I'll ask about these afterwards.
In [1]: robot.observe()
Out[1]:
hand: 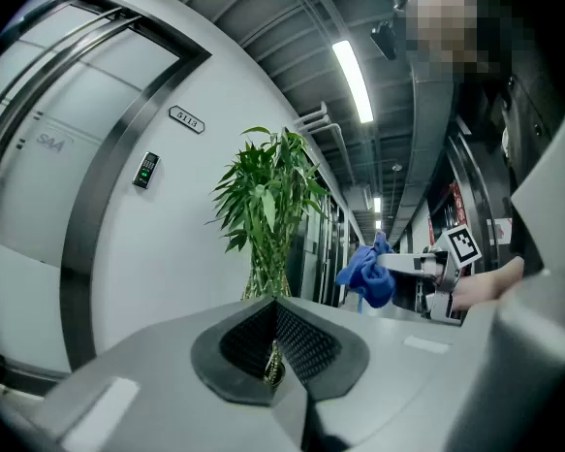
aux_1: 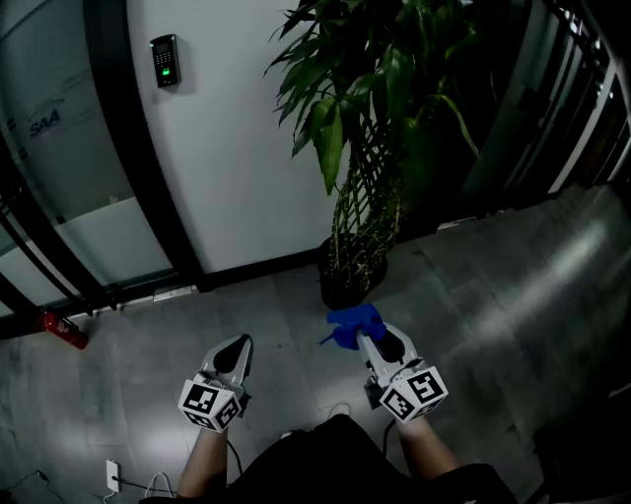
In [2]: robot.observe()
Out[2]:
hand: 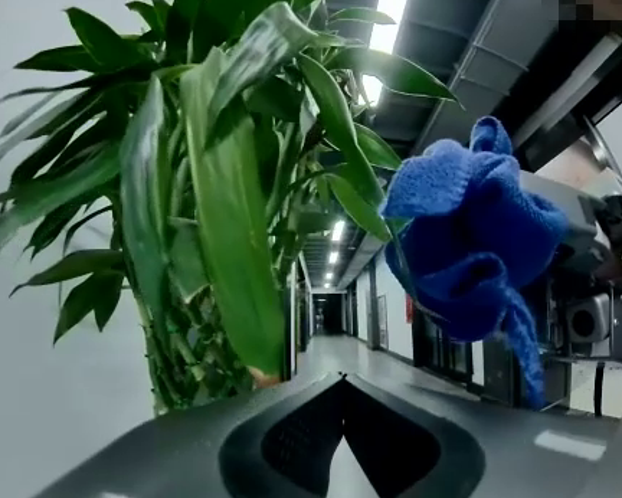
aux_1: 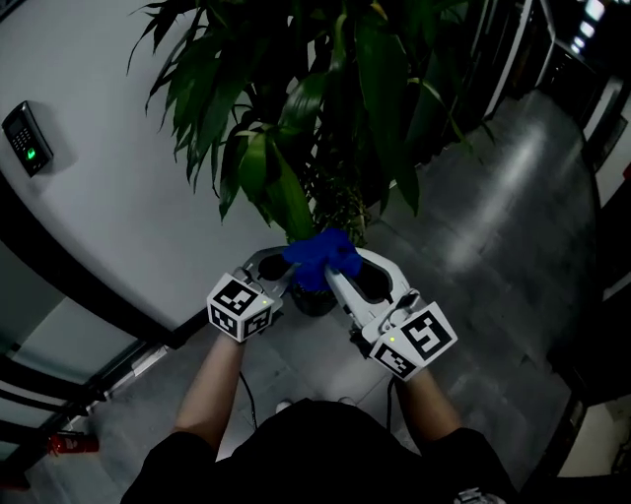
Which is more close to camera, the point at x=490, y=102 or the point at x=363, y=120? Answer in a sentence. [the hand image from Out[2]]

The point at x=490, y=102 and the point at x=363, y=120 differ in depth, and the closer of them is the point at x=490, y=102.

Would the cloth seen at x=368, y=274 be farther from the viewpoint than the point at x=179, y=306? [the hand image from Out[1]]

Nope

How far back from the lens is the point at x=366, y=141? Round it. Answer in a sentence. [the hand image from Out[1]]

The camera depth at the point at x=366, y=141 is 227 centimeters.

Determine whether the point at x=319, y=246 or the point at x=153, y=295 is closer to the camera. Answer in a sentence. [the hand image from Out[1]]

Of the point at x=319, y=246 and the point at x=153, y=295, the one in front from the camera's view is the point at x=153, y=295.

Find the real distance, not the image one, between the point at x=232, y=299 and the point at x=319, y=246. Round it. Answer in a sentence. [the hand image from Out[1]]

The point at x=232, y=299 and the point at x=319, y=246 are 195 centimeters apart.

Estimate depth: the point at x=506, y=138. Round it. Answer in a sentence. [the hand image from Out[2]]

From where the picture was taken, the point at x=506, y=138 is about 9 centimeters away.

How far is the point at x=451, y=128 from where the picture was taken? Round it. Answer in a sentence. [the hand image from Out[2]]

The point at x=451, y=128 lies at roughly 193 centimeters from the camera.

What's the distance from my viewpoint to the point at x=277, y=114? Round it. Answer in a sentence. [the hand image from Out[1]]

The image puts the point at x=277, y=114 at a depth of 155 centimeters.

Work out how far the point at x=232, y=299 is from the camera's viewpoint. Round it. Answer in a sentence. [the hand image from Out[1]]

In camera coordinates, the point at x=232, y=299 has a depth of 93 centimeters.

